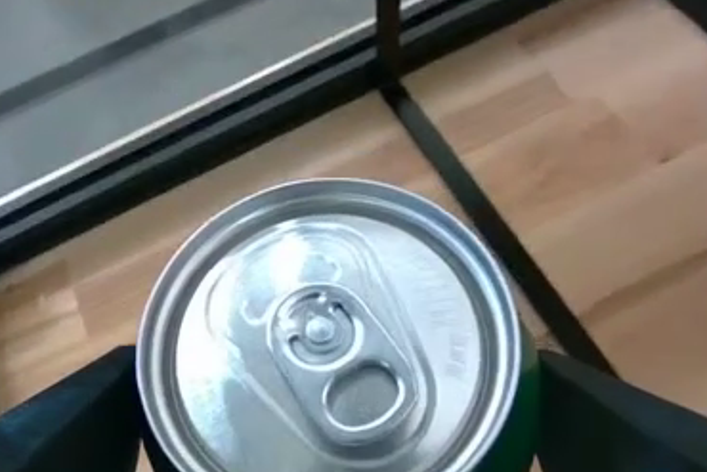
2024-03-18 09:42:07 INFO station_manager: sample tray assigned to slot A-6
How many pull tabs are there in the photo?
Just one
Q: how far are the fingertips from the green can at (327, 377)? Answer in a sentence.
The green can at (327, 377) sits 0.9 inches from the gripper's fingertips.
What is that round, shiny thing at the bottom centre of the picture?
It is the top of a metal drink can with a pull tab.
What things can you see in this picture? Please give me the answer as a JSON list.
["drink can", "wooden surface", "black strip", "dark frame", "gripper fingers"]
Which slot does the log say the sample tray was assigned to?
Slot A-6
